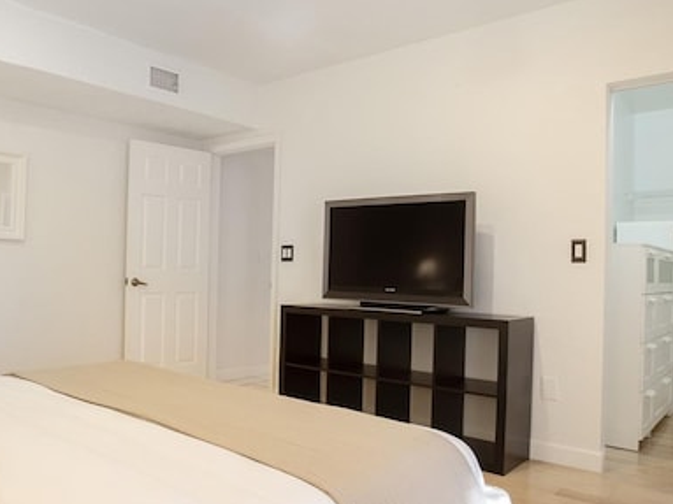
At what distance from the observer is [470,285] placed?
3.39 meters

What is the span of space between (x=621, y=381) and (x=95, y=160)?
12.7 ft

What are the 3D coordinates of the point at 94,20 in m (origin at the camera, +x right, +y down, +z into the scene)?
(-1.46, -1.39, 3.39)

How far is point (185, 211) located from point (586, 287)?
2969 mm

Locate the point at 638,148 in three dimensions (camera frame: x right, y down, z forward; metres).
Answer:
(2.65, -0.90, 5.63)

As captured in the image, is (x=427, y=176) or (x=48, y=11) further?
(x=427, y=176)

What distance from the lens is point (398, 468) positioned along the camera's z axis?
1.37 meters

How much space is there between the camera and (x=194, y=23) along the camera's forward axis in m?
3.51

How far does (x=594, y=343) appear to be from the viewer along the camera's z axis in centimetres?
326

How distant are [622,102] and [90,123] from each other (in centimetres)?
424

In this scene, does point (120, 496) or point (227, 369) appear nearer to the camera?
point (120, 496)

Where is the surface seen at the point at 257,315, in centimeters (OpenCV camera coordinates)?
(-80, 64, 565)

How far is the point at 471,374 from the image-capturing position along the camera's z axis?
11.7ft

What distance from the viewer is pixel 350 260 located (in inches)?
151

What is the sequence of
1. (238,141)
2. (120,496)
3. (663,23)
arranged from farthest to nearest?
(238,141) > (663,23) > (120,496)

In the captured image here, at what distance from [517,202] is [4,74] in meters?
3.11

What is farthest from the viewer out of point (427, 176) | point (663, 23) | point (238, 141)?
point (238, 141)

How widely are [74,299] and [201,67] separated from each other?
1.93m

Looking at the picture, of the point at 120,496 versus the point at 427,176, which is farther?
the point at 427,176

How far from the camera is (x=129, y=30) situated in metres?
3.55

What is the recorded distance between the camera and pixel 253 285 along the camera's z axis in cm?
562

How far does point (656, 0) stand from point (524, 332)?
1.79 m

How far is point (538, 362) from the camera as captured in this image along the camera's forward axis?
11.2 feet
